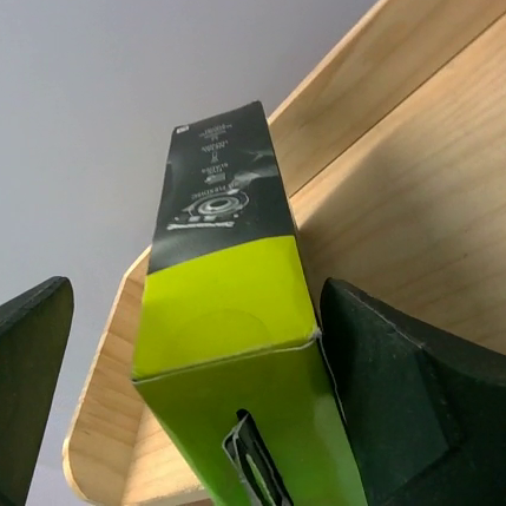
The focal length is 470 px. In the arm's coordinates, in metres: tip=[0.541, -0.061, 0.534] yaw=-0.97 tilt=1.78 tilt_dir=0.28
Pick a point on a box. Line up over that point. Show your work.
Box: pixel (231, 373)
Going straight down, the gripper lands at: (187, 279)
Offset right in the picture ≈ 0.008 m
Offset up in the picture ≈ -0.042 m
Picture right, in the arm's axes = (cos(yaw), sin(yaw)) = (cos(-0.97), sin(-0.97)) = (0.565, -0.825)
Picture up, in the arm's axes = (-sin(yaw), cos(yaw)) = (0.825, 0.565)
Move = offset right × picture right + offset up × picture up = 0.008 × (0.565, -0.825) + (-0.042) × (0.825, 0.565) = (-0.030, -0.030) m
Target = tip + move = (0.541, -0.061) + (-0.030, -0.030) = (0.511, -0.091) m
Length of the move = √((-0.030)² + (-0.030)²) = 0.042 m
Lined up before moving (within 0.02 m)? 0.042 ≥ 0.02, so no
